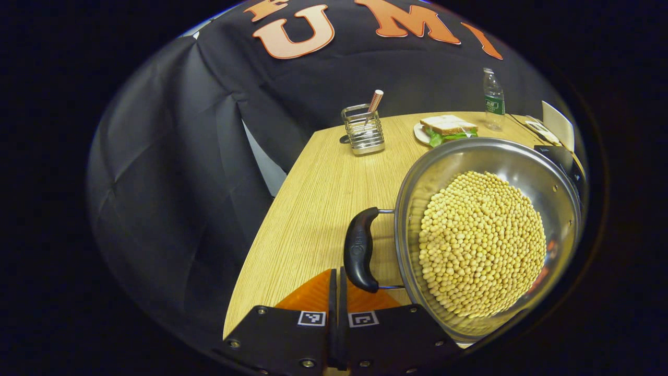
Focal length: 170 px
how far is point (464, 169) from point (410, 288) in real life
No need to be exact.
about 7 inches
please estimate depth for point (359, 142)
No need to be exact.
about 12 inches
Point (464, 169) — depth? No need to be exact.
about 6 inches
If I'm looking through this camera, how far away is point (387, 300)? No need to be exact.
about 3 inches
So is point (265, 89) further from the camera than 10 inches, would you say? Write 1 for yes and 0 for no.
1
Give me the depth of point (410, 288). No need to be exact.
about 3 inches
